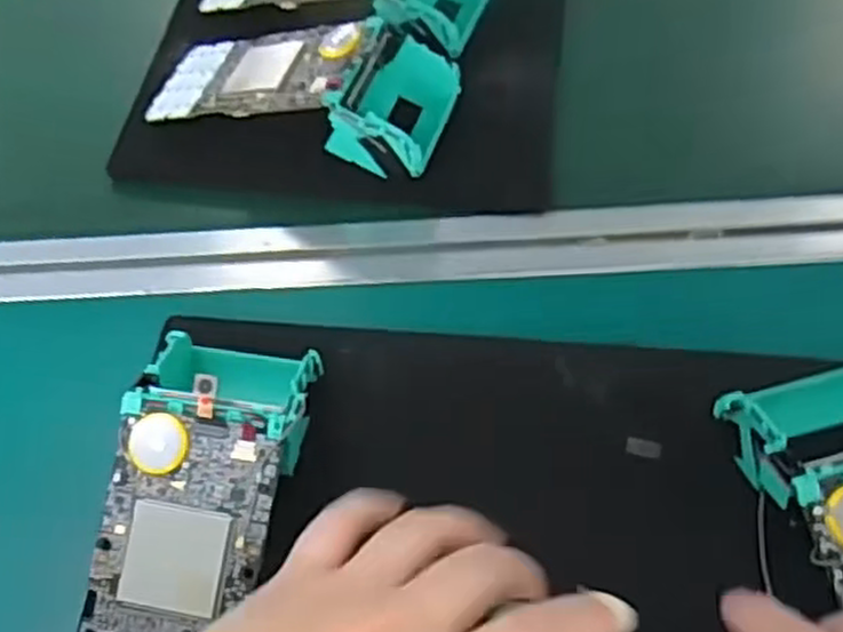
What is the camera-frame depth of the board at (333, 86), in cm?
47.1
